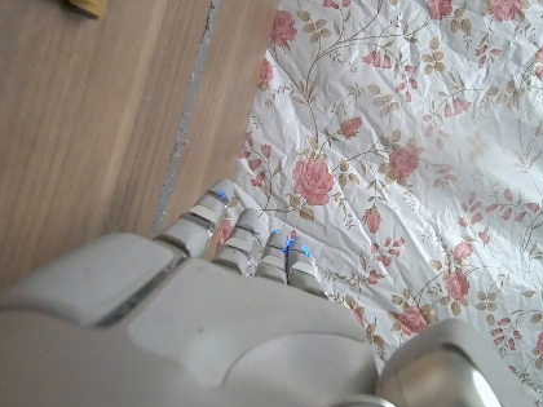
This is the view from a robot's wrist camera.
Determine whether point (8, 66) is located at a distance greater than 50 millimeters from the camera.
=> yes
Distance of point (488, 84) from the lens?
=> 498 millimeters
depth from camera for point (393, 149)
=> 516 millimeters
Q: distance between point (393, 149) and point (8, 66)?
=> 513 millimeters
